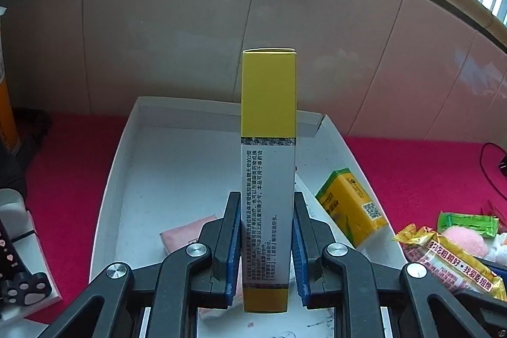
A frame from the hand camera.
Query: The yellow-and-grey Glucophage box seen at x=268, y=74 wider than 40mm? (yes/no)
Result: No.
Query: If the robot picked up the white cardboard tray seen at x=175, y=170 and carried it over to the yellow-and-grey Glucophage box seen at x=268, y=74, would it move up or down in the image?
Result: up
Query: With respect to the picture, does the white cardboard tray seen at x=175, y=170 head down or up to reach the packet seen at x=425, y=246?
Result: down
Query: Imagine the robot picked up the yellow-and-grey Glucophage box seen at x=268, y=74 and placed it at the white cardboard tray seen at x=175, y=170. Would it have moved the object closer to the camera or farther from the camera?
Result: farther
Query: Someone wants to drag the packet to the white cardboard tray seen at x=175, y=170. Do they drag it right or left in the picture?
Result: left
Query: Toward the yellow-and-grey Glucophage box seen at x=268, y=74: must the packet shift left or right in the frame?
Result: left
